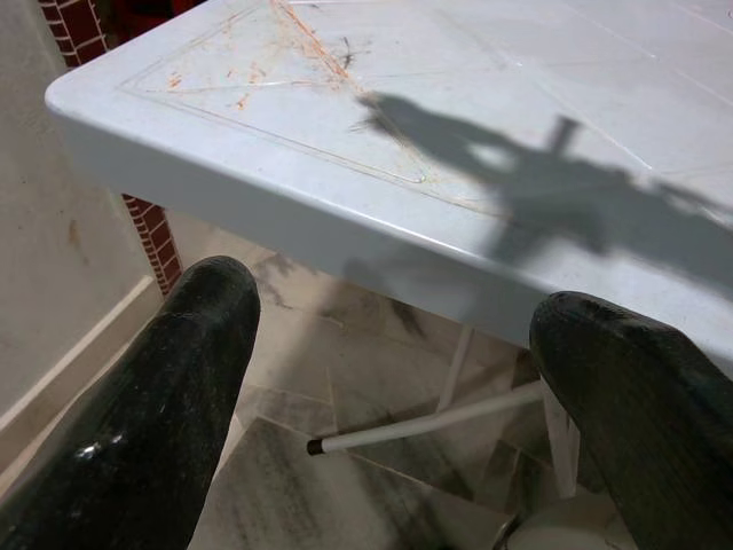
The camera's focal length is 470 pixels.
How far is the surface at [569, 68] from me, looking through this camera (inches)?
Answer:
It's about 11.9 inches away.
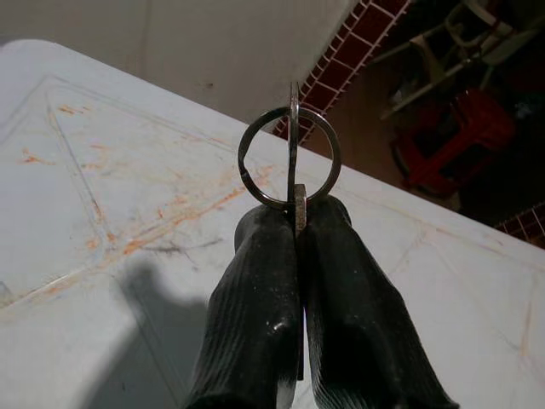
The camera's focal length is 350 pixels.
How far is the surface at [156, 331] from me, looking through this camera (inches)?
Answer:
It's about 5.8 inches away.
